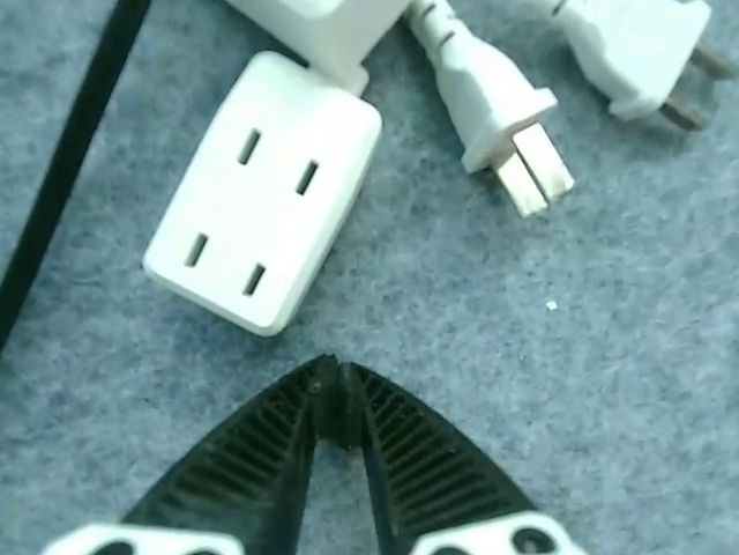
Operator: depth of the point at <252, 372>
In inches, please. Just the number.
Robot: 4.8
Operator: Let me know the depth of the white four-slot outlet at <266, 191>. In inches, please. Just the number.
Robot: 3.9
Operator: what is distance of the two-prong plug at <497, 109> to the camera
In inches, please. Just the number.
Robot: 4.0
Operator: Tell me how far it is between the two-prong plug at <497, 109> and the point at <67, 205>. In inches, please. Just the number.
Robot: 3.8
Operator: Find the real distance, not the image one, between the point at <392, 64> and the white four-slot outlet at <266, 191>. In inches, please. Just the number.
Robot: 1.7
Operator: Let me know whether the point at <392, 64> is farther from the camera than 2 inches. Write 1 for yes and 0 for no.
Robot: 1
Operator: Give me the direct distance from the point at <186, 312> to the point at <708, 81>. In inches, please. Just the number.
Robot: 5.2
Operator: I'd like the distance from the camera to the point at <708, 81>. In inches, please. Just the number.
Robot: 4.7
